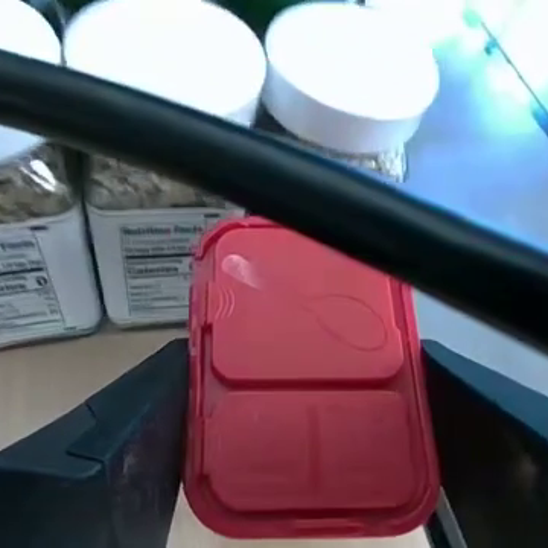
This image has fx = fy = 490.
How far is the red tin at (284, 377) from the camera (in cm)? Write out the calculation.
True size ≈ 4.5 cm
Endpoints: (189, 377), (425, 377)
Size in pixels = 425 - 189 = 236 px
Distance from the camera = focal length · true size / size in pixels = 490 · 4.5 / 236 = 9.3 cm
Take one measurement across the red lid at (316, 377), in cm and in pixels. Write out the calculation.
True size ≈ 4.5 cm
Endpoints: (191, 377), (423, 377)
Size in pixels = 423 - 191 = 232 px
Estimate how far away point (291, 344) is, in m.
0.10
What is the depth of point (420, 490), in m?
0.09
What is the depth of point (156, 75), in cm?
10.3
